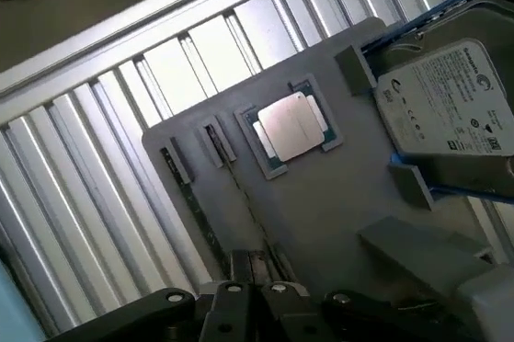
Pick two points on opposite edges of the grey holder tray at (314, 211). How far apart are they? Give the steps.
Actual span ≈ 16.9 cm
Edge pixels: (198, 248), (394, 149)
Span in pixels = √((394 - 198)² + (248 - 149)²) = 220 px
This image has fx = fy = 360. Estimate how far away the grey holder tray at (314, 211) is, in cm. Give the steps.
Distance = focal length · actual span / span in pixels = 360 · 16.9 / 220 = 27.7 cm
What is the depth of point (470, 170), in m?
0.20
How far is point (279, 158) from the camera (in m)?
0.27
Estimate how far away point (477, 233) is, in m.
0.28
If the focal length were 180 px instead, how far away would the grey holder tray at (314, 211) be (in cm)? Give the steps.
Distance = focal length · actual span / span in pixels = 180 · 16.9 / 220 = 13.8 cm
